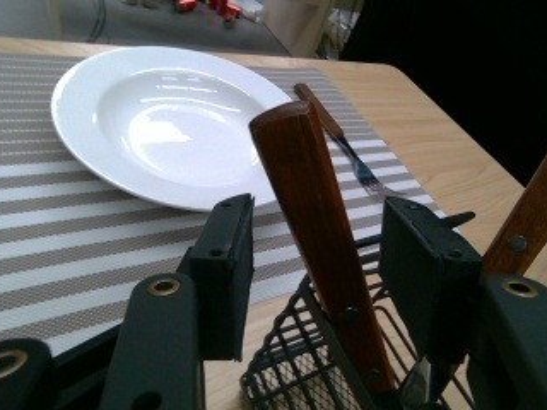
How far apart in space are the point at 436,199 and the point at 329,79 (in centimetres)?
22.4

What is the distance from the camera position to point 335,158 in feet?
1.277

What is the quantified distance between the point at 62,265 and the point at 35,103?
165 mm

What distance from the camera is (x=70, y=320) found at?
210 millimetres

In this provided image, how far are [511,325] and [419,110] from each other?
1.741ft

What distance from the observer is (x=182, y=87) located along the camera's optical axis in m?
0.359

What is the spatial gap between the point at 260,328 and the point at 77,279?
0.381 feet

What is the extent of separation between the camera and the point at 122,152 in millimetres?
284

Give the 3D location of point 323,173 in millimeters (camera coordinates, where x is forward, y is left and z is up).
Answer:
(77, -11, 7)

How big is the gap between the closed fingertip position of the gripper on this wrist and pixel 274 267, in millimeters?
167

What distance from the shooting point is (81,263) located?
23.4 cm

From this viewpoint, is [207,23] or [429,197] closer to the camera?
[429,197]

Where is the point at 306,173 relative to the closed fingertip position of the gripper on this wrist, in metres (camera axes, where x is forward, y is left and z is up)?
(-0.036, 0.006, 0.014)

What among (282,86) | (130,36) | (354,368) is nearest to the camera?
(354,368)

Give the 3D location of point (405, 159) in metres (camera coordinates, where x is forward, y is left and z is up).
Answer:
(0.432, -0.156, 0.053)

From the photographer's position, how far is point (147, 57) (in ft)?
1.150

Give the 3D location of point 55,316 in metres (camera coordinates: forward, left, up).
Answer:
(0.209, 0.121, -0.062)

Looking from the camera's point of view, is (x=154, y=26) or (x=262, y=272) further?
(x=154, y=26)

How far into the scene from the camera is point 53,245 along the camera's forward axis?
0.237 m

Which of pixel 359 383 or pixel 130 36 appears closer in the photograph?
pixel 359 383

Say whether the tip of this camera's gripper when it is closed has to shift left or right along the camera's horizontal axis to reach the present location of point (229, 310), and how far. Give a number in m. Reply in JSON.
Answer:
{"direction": "left", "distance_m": 0.022}

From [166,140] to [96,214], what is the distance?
91 millimetres

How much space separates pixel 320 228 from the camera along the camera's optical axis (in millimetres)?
82

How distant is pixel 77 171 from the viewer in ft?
0.920

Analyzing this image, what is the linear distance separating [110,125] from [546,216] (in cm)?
29.2

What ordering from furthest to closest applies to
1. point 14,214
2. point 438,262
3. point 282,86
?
point 282,86 > point 14,214 > point 438,262

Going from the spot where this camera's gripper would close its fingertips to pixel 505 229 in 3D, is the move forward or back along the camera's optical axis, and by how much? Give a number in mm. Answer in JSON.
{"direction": "forward", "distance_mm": 25}
